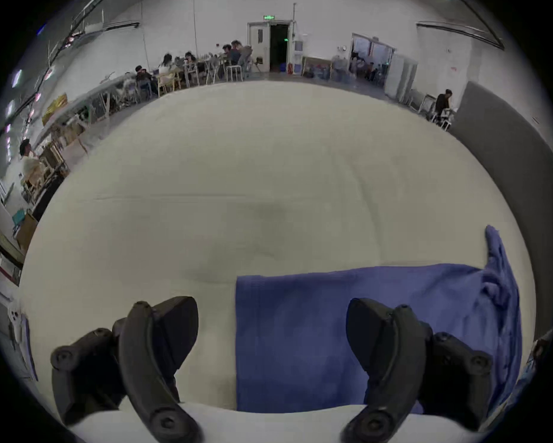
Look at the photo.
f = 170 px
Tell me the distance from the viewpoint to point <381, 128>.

I'd estimate 405 mm.

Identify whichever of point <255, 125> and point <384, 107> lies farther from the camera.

Probably point <384, 107>.

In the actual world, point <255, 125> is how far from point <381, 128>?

I'd say 381 mm.

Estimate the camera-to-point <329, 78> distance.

Estimated at 4129 mm.

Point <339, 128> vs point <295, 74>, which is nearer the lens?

Point <339, 128>, by the look of it.

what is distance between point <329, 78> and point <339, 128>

About 6073 mm apart.

